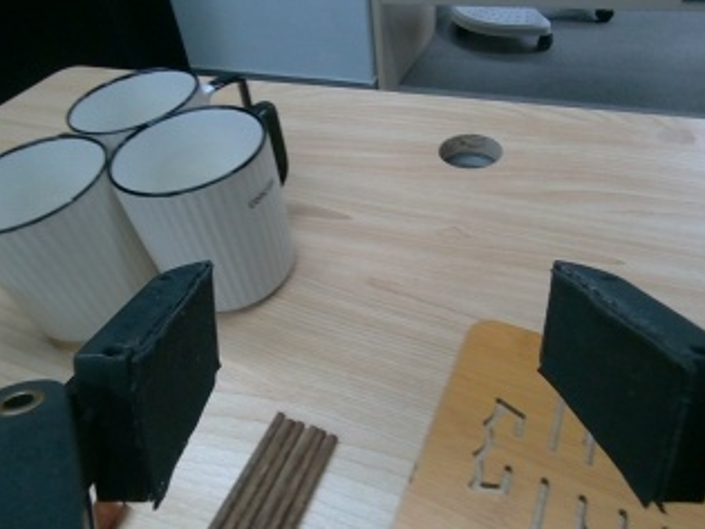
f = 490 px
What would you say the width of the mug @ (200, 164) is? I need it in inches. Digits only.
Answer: 3
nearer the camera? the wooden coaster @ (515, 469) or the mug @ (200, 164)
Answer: wooden coaster
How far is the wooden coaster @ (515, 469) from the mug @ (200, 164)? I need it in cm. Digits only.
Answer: 24
